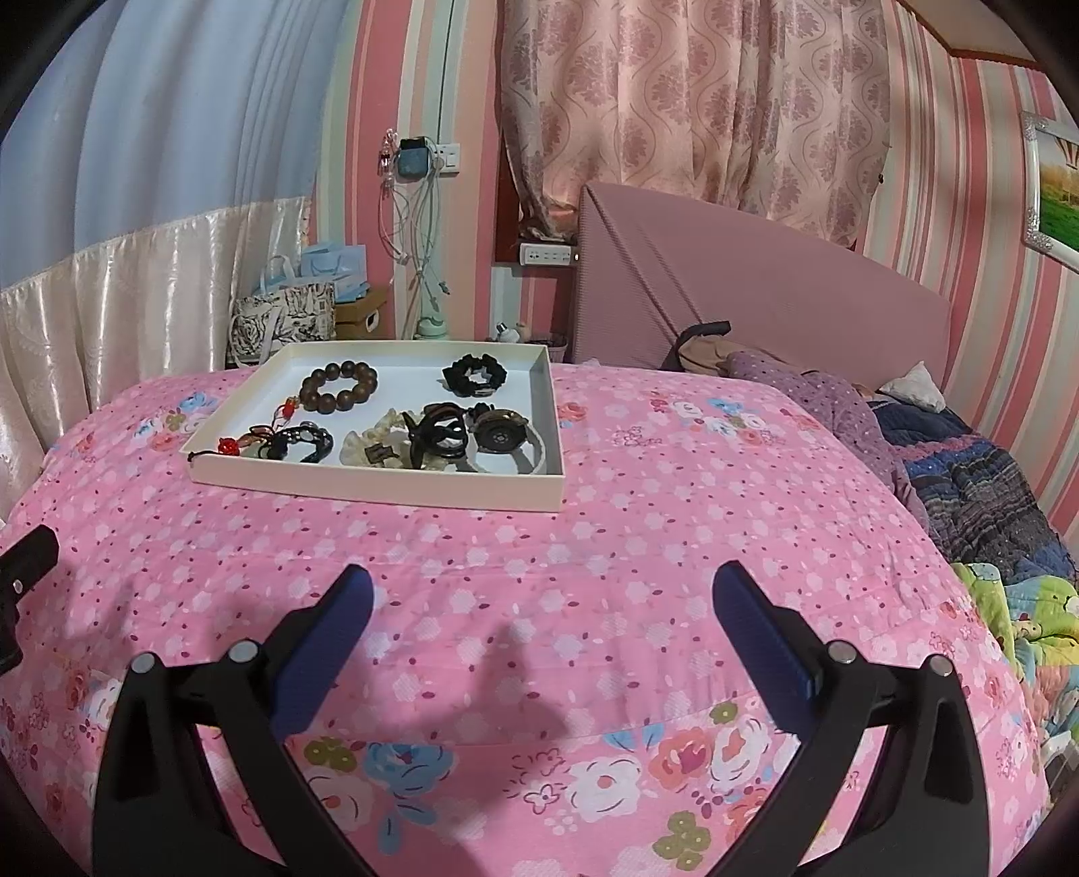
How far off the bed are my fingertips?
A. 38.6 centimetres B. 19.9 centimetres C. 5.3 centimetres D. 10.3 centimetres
D
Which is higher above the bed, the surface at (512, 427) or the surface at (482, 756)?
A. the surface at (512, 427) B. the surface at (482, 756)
A
